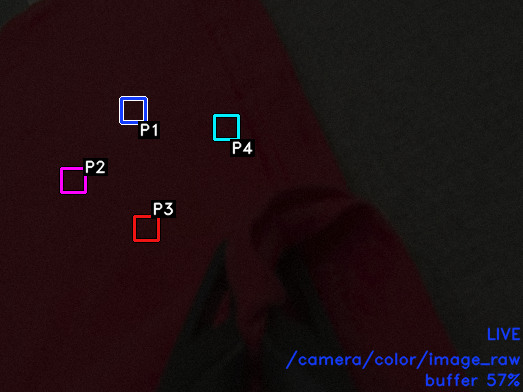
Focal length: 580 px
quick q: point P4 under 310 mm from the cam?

yes

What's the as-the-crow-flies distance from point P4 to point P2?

About 54 mm.

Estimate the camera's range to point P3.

It's roughly 140 mm from the lens.

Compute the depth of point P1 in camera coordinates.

It's about 167 mm away.

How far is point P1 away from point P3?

About 44 mm.

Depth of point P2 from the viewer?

It's 166 mm away.

